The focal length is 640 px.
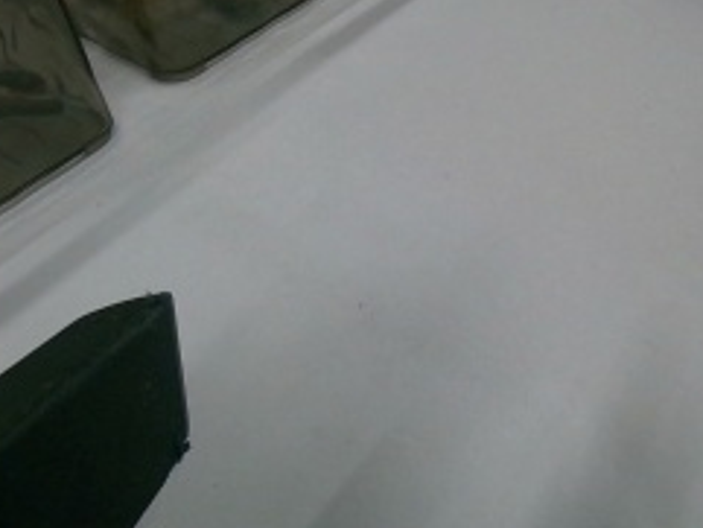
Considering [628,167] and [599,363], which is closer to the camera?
[599,363]

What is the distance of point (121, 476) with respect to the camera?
75 millimetres

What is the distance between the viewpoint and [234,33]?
0.226 meters

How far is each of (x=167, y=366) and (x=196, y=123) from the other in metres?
0.137

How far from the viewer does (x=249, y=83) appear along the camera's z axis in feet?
0.722

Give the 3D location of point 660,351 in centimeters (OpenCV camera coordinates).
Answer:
(7.6, 2.1, 14.6)

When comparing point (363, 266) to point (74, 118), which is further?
point (74, 118)

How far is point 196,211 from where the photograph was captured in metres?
0.183

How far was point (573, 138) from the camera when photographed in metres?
0.197

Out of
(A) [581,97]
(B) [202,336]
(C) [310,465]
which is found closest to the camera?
(C) [310,465]

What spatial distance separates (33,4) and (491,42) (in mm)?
146

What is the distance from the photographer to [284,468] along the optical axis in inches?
5.30

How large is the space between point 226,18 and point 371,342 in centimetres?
13.0

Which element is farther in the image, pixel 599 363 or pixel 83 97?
pixel 83 97

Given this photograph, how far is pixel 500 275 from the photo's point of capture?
0.537 ft

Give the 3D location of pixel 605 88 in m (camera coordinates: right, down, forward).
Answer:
(0.089, -0.061, 0.212)

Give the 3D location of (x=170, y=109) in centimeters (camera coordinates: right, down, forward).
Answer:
(-5.7, -4.9, 21.2)

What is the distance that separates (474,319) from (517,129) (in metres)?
0.077

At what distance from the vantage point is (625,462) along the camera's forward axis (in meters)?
0.130

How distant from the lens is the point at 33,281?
0.170m

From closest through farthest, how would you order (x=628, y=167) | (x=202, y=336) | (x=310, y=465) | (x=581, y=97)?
(x=310, y=465) < (x=202, y=336) < (x=628, y=167) < (x=581, y=97)

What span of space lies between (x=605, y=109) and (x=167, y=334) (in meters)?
0.173

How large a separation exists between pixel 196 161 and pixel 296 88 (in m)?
0.045
